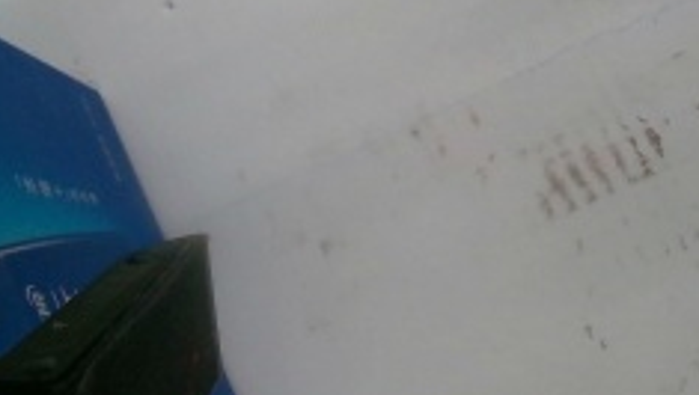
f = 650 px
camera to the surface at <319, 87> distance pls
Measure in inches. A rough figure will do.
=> It's about 12 inches away.
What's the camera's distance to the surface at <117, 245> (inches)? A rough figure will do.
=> Close to 11 inches.
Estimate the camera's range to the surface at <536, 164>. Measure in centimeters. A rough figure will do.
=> It's roughly 30 centimeters from the lens.
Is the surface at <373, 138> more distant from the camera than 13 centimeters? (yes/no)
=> Yes
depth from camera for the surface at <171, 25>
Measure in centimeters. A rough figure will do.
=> Looks like 33 centimeters.
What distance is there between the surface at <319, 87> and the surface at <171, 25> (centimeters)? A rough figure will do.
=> Looks like 8 centimeters.
